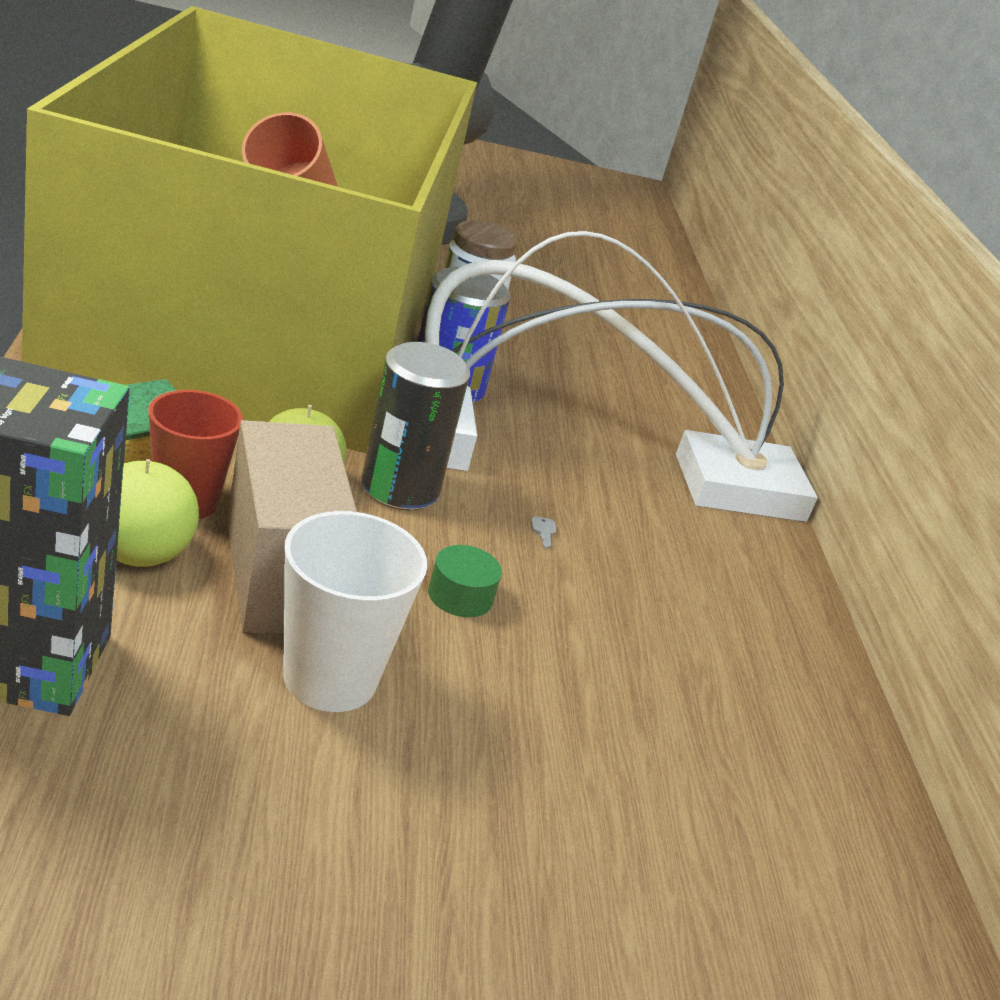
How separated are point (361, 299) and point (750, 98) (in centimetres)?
77.4

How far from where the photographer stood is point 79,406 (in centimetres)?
65.2

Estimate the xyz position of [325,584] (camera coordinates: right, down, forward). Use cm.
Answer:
(-11.4, 5.5, 79.4)

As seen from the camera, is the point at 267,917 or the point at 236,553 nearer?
the point at 267,917

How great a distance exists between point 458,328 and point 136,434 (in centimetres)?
31.2

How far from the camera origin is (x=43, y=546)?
65.2 cm

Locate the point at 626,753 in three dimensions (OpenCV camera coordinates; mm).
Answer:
(84, 168, 806)

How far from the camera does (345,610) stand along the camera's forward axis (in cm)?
71.3

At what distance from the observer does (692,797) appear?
787 mm

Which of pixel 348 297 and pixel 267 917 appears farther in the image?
pixel 348 297

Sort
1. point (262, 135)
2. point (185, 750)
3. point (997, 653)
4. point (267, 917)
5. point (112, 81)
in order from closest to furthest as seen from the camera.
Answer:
point (267, 917) → point (185, 750) → point (997, 653) → point (112, 81) → point (262, 135)

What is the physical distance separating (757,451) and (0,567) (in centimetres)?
68.3

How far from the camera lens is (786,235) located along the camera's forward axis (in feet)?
4.277

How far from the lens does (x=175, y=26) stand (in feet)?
3.867

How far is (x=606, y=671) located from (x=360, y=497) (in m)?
0.250

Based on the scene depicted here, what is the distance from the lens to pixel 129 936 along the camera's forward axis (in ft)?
2.008

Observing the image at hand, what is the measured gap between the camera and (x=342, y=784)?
2.384 ft
